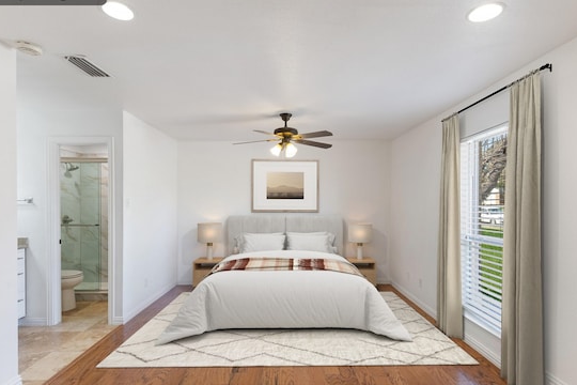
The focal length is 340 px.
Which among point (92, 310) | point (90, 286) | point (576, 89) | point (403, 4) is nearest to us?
point (403, 4)

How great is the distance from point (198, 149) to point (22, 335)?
339cm

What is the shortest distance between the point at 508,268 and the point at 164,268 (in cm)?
433

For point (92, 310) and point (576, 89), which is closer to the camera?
point (576, 89)

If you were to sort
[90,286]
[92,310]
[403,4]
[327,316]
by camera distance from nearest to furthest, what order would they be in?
[403,4]
[327,316]
[92,310]
[90,286]

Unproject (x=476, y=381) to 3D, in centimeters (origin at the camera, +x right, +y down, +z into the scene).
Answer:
(142, 143, 255)

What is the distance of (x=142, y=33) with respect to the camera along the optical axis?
2.08 m

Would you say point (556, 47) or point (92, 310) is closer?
point (556, 47)

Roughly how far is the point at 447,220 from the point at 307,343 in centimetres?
187

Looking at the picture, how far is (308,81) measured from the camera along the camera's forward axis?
115 inches

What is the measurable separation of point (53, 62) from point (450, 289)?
4019mm

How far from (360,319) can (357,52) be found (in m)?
2.48

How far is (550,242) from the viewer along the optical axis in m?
2.34

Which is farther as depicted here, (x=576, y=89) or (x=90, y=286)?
(x=90, y=286)

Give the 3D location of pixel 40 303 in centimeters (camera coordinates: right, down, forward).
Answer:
(-285, 127, 377)

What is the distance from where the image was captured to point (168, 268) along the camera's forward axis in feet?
17.0

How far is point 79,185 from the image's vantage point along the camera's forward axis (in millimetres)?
5445

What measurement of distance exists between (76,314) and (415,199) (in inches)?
185

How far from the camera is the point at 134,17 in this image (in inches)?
74.7

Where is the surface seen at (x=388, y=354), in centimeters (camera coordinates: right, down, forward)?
(88, 144, 297)

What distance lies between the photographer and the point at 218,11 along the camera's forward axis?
6.05 ft

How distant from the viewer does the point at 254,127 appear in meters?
4.66

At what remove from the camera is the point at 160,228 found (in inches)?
193
